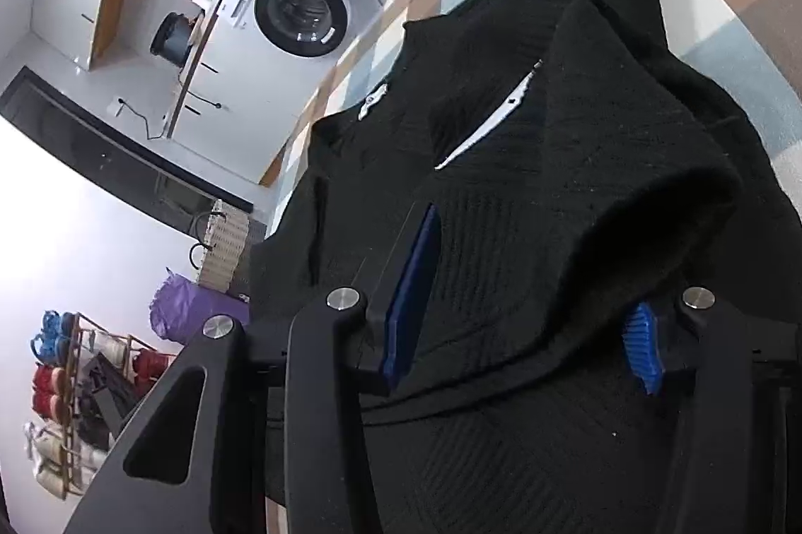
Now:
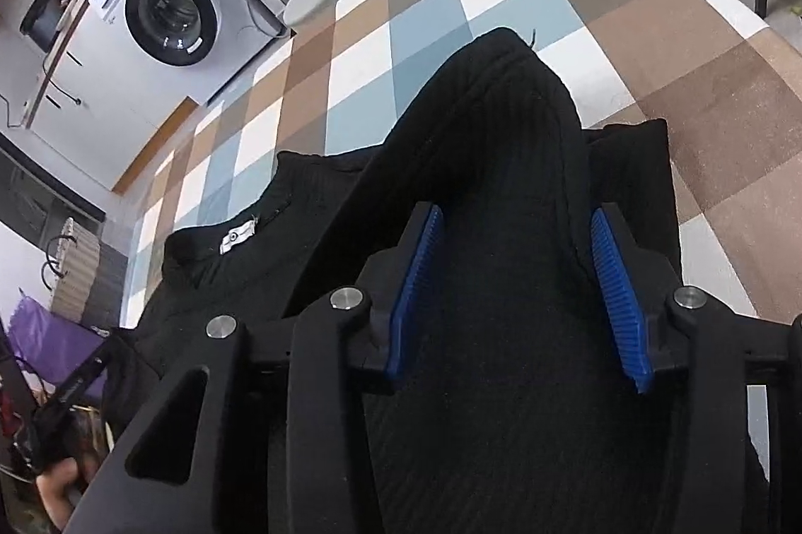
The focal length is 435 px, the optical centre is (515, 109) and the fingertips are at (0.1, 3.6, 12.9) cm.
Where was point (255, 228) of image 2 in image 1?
[388, 87]
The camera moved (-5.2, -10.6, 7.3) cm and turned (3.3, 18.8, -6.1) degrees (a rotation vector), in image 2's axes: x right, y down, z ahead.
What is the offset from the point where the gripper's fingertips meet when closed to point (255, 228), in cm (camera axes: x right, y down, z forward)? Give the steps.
Match in image 1: (388, 87)
Lens distortion: too large to triangulate
Depth by eye ~ 27.2 cm
Right of the camera ~ -19.3 cm
Down from the camera ~ 8.9 cm
From the fingertips = (right, down, depth) - fingertips = (-19.3, 8.9, 27.2) - (0.1, 3.6, 12.9) = (-19.4, 5.3, 14.3) cm
Is that point where the fingertips would close? no
